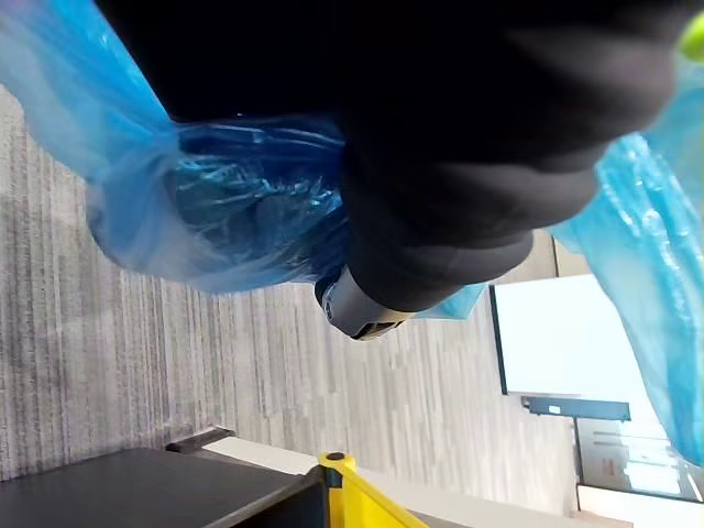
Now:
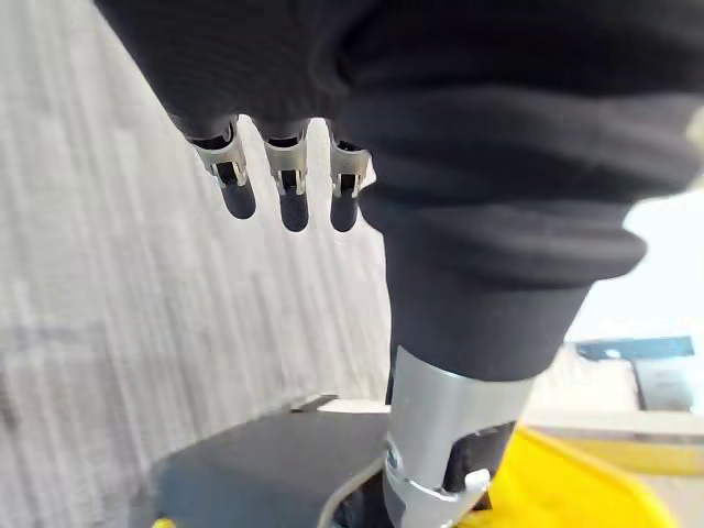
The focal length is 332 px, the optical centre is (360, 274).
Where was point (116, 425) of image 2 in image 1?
out of view
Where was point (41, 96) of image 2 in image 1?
out of view
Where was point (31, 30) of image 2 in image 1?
out of view
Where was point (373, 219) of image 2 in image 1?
on the gripper
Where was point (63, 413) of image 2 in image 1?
out of view
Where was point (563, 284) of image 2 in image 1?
on the gripper
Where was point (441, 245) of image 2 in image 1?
on the gripper
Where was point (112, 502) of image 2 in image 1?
out of view
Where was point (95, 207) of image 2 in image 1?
out of view
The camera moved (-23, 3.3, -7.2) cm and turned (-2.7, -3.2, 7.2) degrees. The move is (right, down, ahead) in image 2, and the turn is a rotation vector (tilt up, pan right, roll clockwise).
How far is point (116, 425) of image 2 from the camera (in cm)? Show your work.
In image 1: out of view, so can't triangulate
Estimated depth ≈ 44.0 cm
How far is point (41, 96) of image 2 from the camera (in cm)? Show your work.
In image 1: out of view, so can't triangulate
Estimated depth ≈ 44.7 cm
